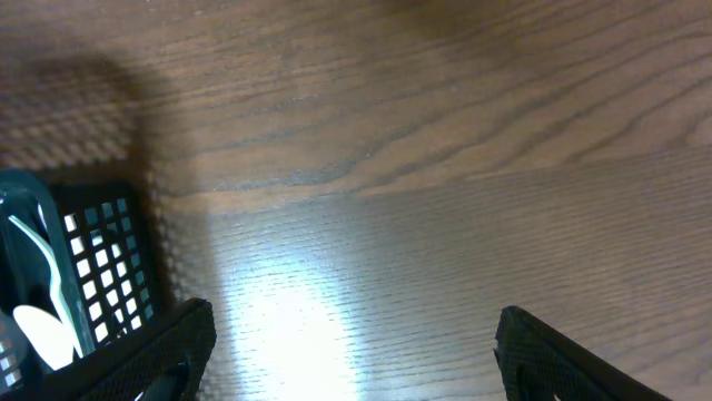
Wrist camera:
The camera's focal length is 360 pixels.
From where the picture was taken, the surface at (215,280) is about 26.1 centimetres away.
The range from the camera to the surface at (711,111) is 23.3 centimetres.
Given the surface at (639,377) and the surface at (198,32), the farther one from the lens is the surface at (639,377).
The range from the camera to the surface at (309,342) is 26.8 centimetres.
